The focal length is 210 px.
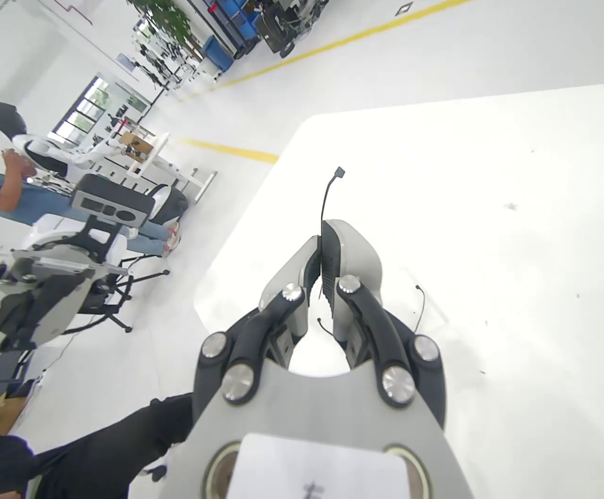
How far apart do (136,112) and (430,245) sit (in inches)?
303.60

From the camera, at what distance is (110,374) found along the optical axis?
197.0 centimetres

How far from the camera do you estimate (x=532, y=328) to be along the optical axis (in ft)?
0.647

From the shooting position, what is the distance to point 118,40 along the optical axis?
4.744m

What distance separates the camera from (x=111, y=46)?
4723 millimetres

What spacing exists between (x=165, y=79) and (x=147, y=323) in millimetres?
6260

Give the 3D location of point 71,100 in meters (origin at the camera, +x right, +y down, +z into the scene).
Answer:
(-5.551, -2.960, 4.671)

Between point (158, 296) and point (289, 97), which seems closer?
point (158, 296)

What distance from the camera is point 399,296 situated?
0.891 ft

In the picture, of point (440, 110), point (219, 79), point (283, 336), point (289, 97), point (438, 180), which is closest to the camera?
point (283, 336)

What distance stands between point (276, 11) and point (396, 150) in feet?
12.849

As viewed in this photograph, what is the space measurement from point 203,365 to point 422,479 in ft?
0.202

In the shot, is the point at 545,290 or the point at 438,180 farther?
the point at 438,180

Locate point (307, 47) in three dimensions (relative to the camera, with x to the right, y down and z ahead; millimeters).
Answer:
(-166, -2415, 2735)

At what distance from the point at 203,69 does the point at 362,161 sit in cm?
616.8

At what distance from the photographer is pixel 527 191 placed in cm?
24.4

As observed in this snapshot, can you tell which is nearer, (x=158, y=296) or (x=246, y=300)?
(x=246, y=300)

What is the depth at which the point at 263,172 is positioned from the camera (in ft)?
6.609

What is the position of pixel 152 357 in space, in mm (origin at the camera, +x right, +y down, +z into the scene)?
(-1377, 1020, 1729)

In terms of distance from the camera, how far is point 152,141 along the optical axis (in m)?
2.427

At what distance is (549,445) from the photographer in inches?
6.49

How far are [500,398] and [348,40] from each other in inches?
114.46

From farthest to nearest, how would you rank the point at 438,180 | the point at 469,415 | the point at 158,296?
1. the point at 158,296
2. the point at 438,180
3. the point at 469,415
